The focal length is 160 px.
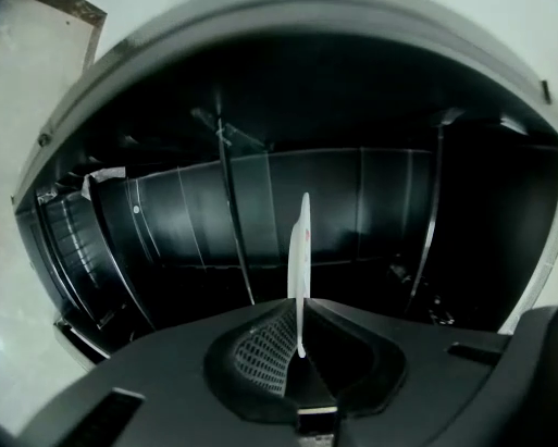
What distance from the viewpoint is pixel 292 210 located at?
384 mm

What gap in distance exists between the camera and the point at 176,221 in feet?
1.453

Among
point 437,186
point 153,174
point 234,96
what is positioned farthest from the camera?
point 153,174

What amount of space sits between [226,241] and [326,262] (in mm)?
277

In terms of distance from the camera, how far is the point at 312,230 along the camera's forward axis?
398 mm

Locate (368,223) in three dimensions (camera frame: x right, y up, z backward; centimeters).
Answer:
(22.1, 0.0, -37.2)

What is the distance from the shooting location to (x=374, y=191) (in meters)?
0.343

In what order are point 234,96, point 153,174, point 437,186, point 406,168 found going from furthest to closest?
point 153,174
point 406,168
point 437,186
point 234,96

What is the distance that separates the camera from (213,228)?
43.4 cm

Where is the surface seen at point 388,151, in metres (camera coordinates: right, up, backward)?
(0.245, 0.165, -0.304)

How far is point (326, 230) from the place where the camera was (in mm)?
392

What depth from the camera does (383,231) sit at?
0.373m

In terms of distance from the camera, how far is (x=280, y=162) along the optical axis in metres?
0.349

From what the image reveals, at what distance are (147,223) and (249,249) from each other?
0.347m

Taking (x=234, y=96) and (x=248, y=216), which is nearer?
(x=234, y=96)

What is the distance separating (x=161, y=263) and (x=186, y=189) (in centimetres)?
28.8

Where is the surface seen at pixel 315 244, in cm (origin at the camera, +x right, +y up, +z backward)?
(9.4, -5.3, -41.0)

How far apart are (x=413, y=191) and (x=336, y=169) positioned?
21.3 centimetres

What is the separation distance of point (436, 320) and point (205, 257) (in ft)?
1.843

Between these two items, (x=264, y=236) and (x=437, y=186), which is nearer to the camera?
(x=437, y=186)

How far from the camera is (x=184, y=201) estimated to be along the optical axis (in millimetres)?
418

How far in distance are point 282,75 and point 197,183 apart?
1.249 feet

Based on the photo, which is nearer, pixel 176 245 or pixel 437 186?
pixel 437 186
